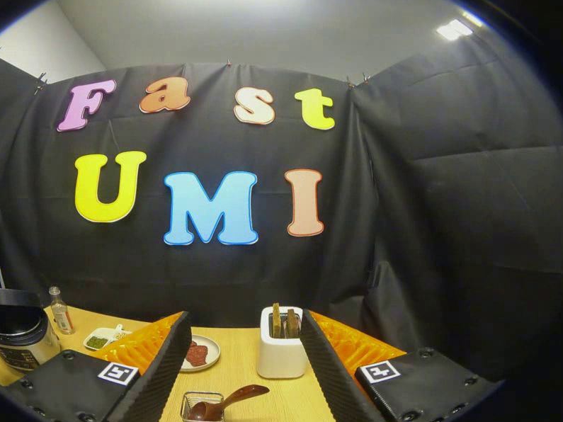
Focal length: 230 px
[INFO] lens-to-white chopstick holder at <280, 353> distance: 0.404 m.
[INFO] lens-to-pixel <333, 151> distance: 0.999 m.
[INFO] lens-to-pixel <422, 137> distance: 0.739 m.
